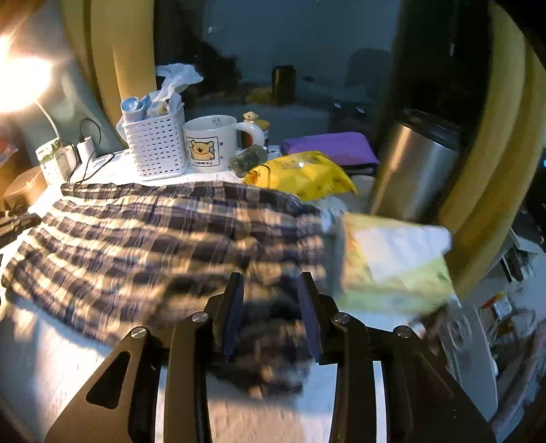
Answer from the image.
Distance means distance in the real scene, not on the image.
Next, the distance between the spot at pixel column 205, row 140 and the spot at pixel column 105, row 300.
271 mm
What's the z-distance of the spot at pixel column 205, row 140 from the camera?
311 mm
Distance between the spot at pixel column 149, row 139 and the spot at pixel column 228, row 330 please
331 mm
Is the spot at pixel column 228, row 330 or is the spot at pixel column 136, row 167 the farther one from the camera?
the spot at pixel column 136, row 167
